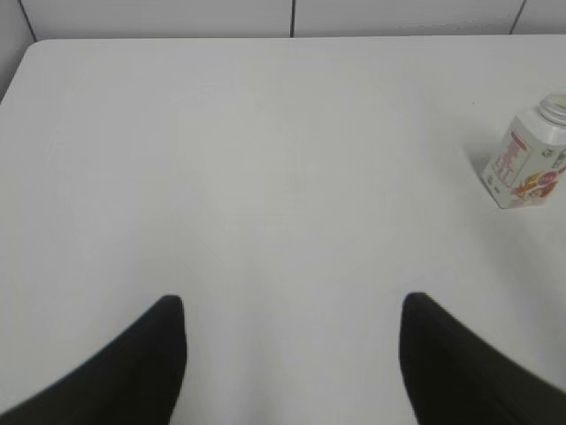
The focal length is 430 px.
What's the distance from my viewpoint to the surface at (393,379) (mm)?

299mm

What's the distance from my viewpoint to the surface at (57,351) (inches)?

11.9in

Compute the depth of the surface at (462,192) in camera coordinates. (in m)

0.427m

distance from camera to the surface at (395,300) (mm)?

341mm

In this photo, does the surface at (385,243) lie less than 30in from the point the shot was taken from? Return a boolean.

true

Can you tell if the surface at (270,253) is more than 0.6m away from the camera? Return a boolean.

false

